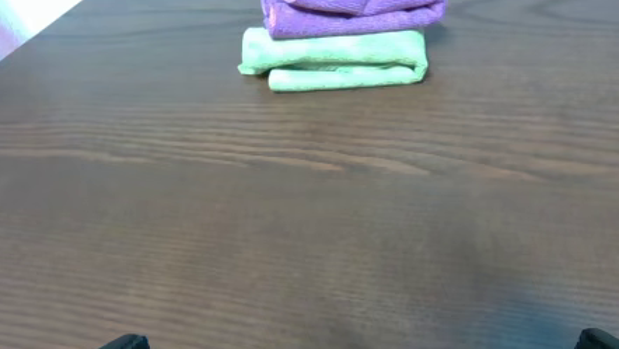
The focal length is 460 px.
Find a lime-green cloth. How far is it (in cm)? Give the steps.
Position in the image: (376, 59)
Opposite edges: (243, 59), (426, 61)
Apparent size = √((426 − 243)² + (61 − 59)²) = 183 px
True size ≈ 16.1 cm
Depth = focal length × true size / apparent size = 460 × 16.1 / 183 = 40.5 cm
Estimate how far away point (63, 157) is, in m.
0.382
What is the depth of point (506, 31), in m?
0.439
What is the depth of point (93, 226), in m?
0.319
